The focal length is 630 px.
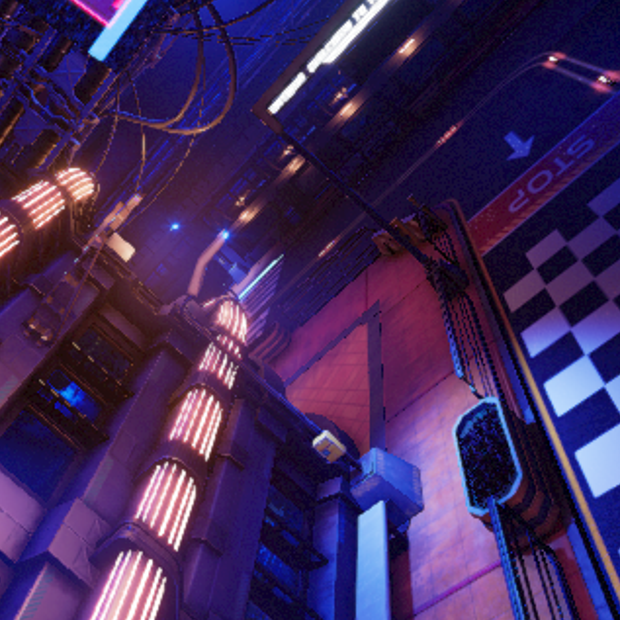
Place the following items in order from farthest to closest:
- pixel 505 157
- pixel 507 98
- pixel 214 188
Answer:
1. pixel 214 188
2. pixel 507 98
3. pixel 505 157

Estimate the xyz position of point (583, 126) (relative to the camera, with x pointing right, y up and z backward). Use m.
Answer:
(7.73, 5.39, -18.48)

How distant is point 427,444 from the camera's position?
14.0 m

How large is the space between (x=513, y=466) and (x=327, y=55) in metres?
9.83

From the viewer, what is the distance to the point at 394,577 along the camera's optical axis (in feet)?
40.2

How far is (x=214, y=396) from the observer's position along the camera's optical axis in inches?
447

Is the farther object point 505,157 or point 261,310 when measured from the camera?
point 261,310

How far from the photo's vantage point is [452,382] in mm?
14765

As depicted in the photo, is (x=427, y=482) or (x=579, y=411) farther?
(x=427, y=482)

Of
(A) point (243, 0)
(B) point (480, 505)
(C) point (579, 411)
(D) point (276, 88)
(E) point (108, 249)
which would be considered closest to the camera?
(B) point (480, 505)

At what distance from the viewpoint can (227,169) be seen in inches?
1597

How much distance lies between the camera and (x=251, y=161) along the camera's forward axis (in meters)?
40.1

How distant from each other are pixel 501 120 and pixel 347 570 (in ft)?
58.9

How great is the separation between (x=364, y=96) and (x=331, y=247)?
39.8 ft

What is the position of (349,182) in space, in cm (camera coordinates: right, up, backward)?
(222, 776, -3733)

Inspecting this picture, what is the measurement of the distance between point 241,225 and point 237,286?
164 inches

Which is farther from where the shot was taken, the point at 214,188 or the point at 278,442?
the point at 214,188

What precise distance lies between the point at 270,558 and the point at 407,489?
282 centimetres

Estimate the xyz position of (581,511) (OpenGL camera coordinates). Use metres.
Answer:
(3.79, -2.73, -10.39)

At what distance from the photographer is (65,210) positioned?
1180 centimetres

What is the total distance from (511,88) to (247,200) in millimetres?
20650

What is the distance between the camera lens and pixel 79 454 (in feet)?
33.5

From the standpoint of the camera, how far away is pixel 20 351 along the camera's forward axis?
384 inches
